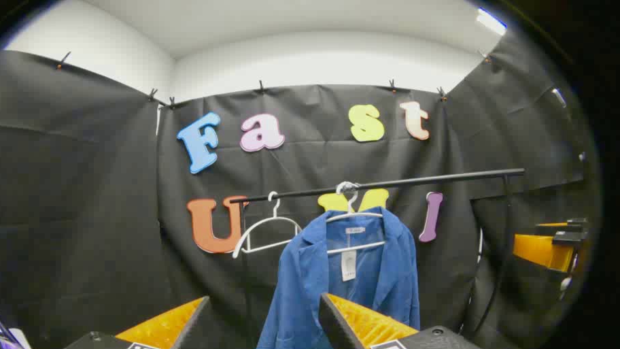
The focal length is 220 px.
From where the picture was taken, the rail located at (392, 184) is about 46 cm away.
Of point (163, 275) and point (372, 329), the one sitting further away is point (163, 275).
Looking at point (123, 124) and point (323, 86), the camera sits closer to point (123, 124).
